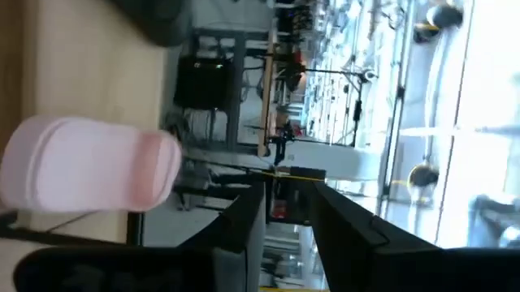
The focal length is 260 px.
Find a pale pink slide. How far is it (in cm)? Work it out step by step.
Pixel: (84, 165)
Endpoints: (89, 210), (92, 120)
Span in pixels = sqrt((92 - 89)^2 + (210 - 120)^2) = 90 px
Physical span: about 8.1 cm
Distance = focal length * physical span / span in pixels = 260 * 8.1 / 90 = 23.4 cm
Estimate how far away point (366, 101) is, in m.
3.309
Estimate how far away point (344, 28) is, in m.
3.480
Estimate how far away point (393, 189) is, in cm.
335.3
